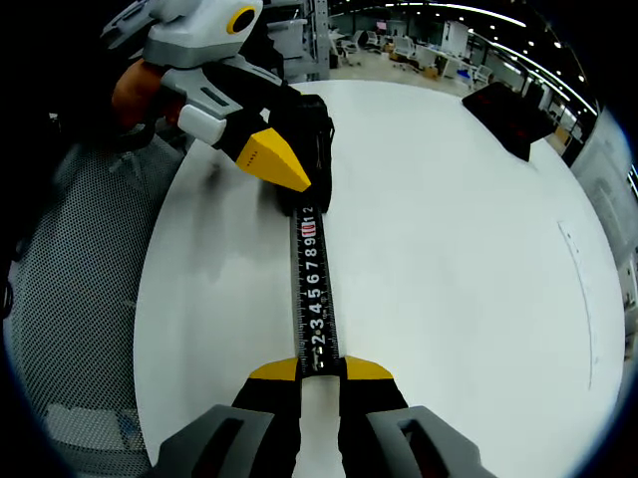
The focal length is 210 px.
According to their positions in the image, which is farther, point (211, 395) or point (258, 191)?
point (258, 191)

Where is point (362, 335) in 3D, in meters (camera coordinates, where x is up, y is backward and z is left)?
(-0.053, -0.127, -0.026)

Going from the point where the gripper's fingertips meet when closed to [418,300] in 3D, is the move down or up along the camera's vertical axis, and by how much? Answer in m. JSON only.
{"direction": "up", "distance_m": 0.028}

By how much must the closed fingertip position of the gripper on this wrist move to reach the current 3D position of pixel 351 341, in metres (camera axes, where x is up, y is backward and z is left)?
(0.005, -0.001, -0.015)

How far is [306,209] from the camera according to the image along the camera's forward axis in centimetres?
16.2

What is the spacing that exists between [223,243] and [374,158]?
0.17 meters

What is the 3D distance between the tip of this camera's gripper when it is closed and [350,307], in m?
0.03

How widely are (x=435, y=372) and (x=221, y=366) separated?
146mm

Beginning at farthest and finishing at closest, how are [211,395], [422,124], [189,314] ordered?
[422,124], [189,314], [211,395]

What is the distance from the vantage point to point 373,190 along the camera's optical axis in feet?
0.58

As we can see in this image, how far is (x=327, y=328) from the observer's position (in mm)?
113

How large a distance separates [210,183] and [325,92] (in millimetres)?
303

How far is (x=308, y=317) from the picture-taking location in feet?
0.39

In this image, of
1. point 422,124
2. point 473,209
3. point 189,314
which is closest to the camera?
point 189,314

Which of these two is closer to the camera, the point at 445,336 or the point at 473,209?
the point at 445,336

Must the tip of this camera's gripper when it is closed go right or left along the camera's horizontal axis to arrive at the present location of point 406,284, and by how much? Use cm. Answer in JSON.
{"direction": "right", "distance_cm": 5.6}

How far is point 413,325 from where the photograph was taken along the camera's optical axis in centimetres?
12.7

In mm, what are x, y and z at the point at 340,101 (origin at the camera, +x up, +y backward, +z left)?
(238, -268, -29)

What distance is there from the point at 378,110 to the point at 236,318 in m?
0.32

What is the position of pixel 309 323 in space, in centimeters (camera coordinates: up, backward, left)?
(-4.0, -11.6, 0.7)

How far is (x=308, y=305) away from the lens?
4.78 inches

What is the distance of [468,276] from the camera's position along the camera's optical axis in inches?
5.47

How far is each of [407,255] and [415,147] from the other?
0.14 metres

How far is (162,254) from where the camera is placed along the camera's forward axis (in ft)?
0.53

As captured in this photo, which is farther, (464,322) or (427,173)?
(427,173)

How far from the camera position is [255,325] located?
0.436 feet

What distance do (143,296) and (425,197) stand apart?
0.921 feet
